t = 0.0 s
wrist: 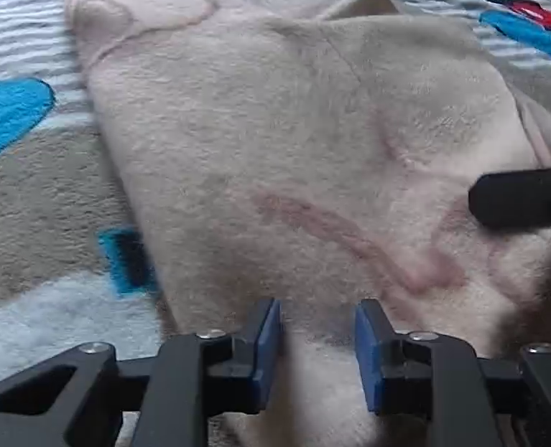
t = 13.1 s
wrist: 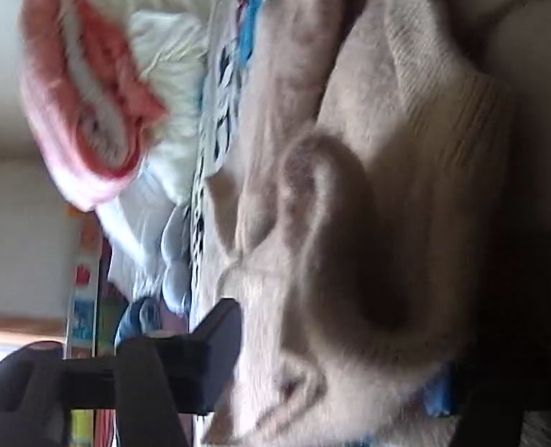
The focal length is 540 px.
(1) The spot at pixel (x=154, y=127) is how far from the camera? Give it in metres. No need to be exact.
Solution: 1.13 meters from the camera.
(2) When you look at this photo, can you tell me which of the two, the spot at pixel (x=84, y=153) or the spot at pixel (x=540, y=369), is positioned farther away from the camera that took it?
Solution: I think the spot at pixel (x=84, y=153).
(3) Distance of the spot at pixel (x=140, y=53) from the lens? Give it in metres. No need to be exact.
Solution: About 1.01 meters from the camera.
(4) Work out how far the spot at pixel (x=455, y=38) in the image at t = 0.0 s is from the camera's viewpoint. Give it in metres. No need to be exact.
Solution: Somewhere near 0.28 meters.
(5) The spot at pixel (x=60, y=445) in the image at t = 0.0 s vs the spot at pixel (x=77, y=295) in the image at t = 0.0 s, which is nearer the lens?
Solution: The spot at pixel (x=60, y=445) in the image at t = 0.0 s is closer to the camera.
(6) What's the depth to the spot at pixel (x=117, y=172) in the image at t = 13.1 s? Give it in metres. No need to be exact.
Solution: 1.11 meters or so.
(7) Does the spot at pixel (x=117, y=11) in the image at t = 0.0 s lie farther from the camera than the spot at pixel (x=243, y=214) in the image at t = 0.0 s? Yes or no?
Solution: yes
